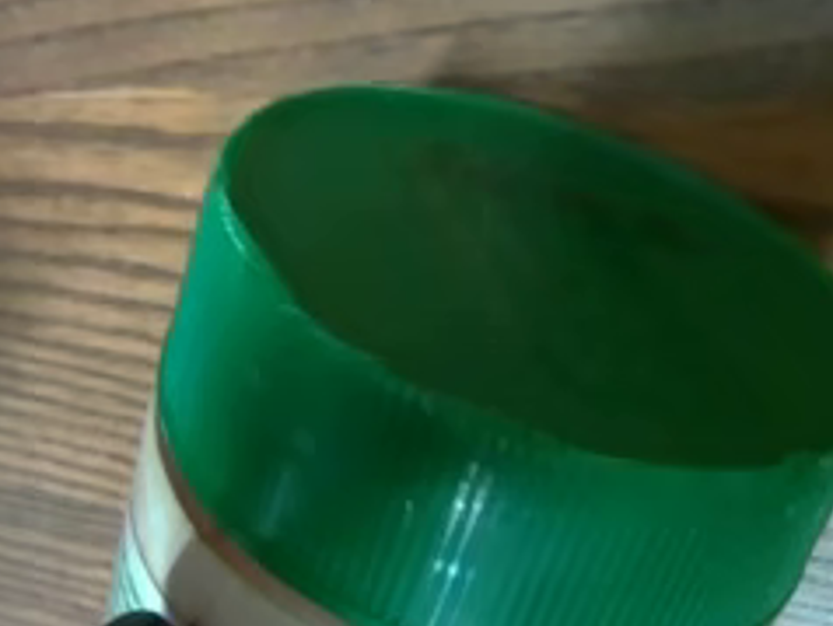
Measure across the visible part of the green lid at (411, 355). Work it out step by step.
Physical size ~ 5.7 cm
Opposite edges: (189, 266), (825, 521)
Size in the image = sqrt((825 - 189)**2 + (521 - 266)**2) = 685 px
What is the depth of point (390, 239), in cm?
9.5
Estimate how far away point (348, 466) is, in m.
0.081
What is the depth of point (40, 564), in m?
0.210
